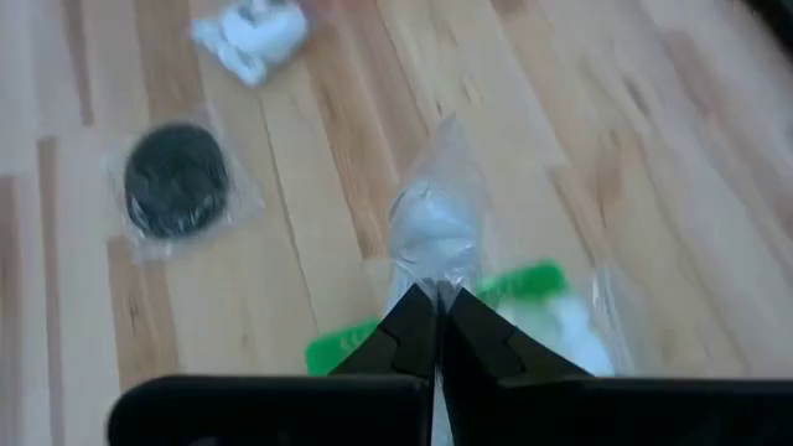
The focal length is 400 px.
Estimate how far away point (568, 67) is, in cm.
34.3
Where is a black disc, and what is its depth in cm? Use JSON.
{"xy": [175, 172], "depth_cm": 30.1}
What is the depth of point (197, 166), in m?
0.305
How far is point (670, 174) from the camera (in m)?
0.313
